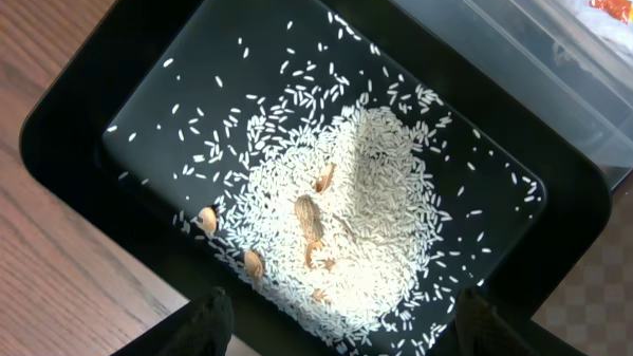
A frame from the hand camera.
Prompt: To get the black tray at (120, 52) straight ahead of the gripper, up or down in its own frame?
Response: up

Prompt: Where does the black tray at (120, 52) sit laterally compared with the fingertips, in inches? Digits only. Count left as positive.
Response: 4.8

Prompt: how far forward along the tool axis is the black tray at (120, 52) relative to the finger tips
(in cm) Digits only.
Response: 13.1

